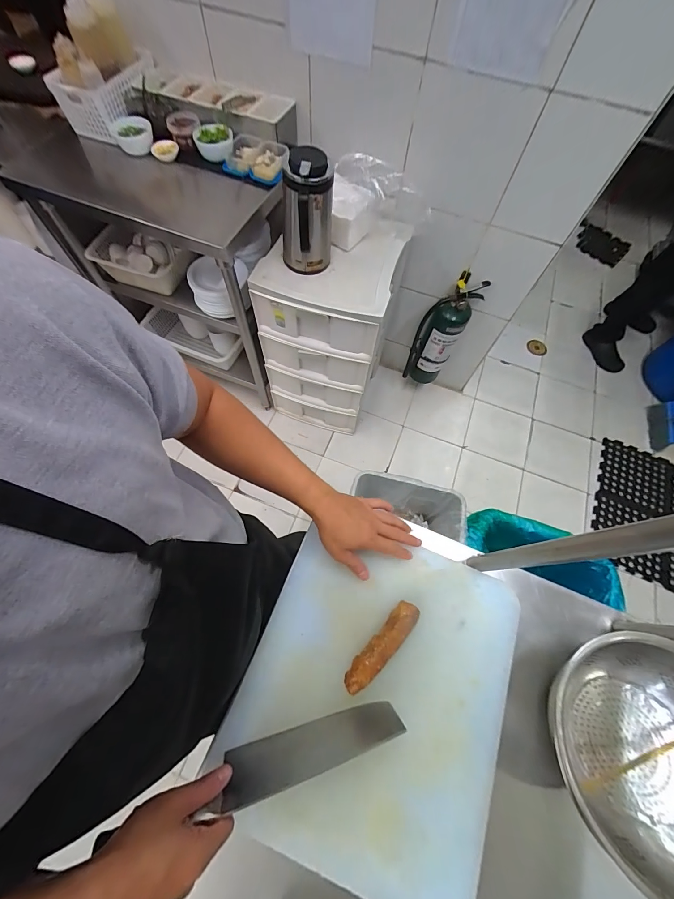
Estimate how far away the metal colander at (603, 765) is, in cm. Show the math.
Opposite edges: (650, 634), (648, 898)
Actual size ≈ 31.7 cm
Size in the image = √((650 − 648)² + (898 − 634)²) = 264 px
Focal length ≈ 330 px
Depth = focal length × actual size ÷ size in the image = 330 × 31.7 ÷ 264 = 39.6 cm
